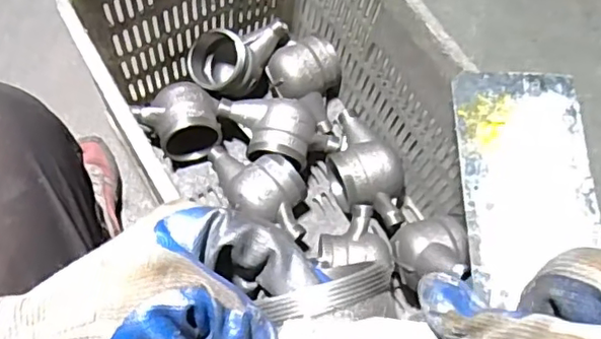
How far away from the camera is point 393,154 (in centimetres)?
77.7

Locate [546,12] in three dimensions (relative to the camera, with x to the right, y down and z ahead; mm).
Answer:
(362, -232, 949)

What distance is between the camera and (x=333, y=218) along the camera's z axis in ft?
2.650

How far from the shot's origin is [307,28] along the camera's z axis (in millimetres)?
837

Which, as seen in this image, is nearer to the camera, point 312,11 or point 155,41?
point 155,41

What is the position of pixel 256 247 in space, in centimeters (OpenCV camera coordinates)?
(-1.8, 3.2, 24.8)

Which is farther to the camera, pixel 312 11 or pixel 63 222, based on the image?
pixel 312 11

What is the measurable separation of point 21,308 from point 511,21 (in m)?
0.877

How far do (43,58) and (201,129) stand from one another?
0.292 metres

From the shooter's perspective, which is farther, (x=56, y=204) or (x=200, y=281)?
(x=56, y=204)

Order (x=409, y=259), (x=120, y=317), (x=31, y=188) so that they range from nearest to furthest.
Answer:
(x=120, y=317) → (x=31, y=188) → (x=409, y=259)

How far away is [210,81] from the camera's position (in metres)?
0.807

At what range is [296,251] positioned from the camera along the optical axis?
0.252 m

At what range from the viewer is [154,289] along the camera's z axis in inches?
8.41

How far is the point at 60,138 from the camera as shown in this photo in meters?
0.384

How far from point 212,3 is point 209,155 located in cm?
19.0

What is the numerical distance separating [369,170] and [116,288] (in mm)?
556

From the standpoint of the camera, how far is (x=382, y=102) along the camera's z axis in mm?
766

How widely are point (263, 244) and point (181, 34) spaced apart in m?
0.558

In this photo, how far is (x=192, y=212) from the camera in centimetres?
25.1

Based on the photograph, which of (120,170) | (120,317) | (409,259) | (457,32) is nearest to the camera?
(120,317)

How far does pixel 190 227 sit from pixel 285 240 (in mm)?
40

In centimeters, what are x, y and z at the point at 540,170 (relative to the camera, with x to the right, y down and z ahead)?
(21.3, 0.1, 57.1)
